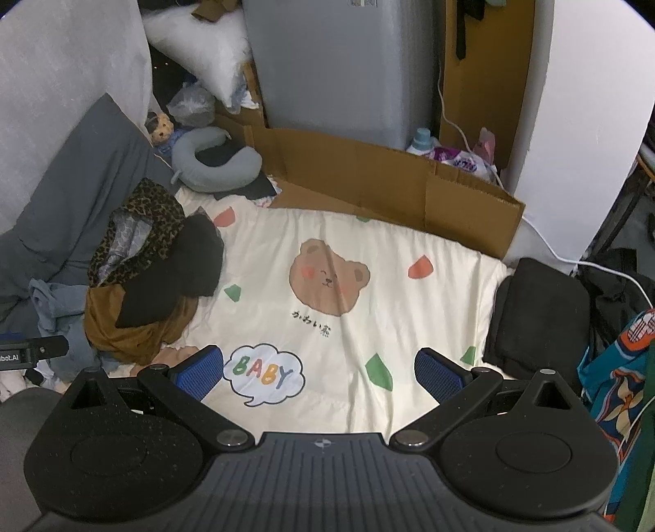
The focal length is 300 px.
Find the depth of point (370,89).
641 mm
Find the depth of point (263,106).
852 mm
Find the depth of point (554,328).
523 mm
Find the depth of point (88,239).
672 mm
